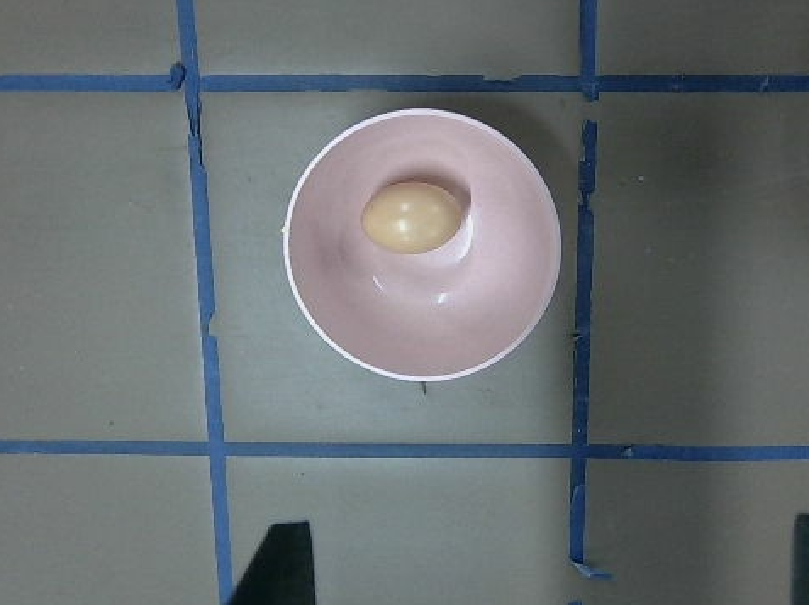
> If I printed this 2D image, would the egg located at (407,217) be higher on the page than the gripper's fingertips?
Yes
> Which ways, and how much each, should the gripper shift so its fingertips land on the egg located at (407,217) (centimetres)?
6.0 cm to the left, then 4.8 cm up, then 29.7 cm forward
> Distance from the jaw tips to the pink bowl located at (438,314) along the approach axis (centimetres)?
About 32.1 cm
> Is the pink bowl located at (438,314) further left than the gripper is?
Yes
